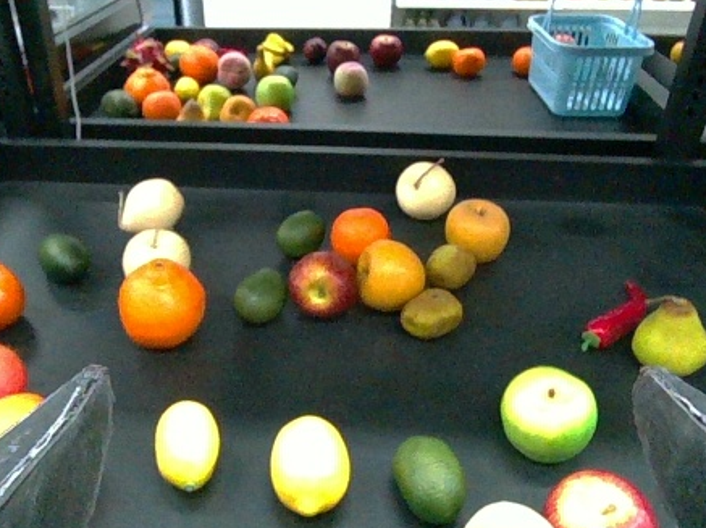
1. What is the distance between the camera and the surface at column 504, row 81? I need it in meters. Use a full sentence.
The surface at column 504, row 81 sits 1.675 meters from the camera.
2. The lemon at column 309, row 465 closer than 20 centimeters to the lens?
no
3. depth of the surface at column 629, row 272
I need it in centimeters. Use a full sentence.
Seen from the camera, the surface at column 629, row 272 lies at a depth of 88.6 centimeters.
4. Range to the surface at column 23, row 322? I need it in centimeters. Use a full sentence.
Seen from the camera, the surface at column 23, row 322 lies at a depth of 74.4 centimeters.
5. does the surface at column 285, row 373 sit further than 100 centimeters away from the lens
no
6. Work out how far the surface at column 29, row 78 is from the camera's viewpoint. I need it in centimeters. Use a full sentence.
The camera is separated from the surface at column 29, row 78 by 101.6 centimeters.
